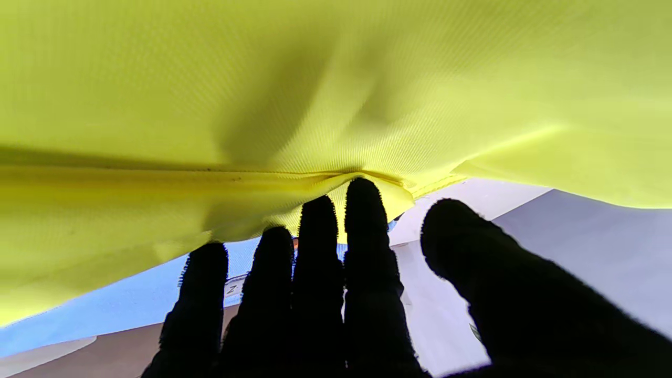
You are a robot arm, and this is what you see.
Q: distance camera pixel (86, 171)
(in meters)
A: 0.075 meters.
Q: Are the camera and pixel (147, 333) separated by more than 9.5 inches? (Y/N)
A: Y.
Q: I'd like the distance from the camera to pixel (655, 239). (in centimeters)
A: 69.4 centimeters.
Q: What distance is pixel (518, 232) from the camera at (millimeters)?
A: 896 millimeters.
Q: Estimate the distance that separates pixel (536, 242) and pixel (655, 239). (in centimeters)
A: 24.6 centimeters.
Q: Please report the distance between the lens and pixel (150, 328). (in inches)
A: 17.0 inches.
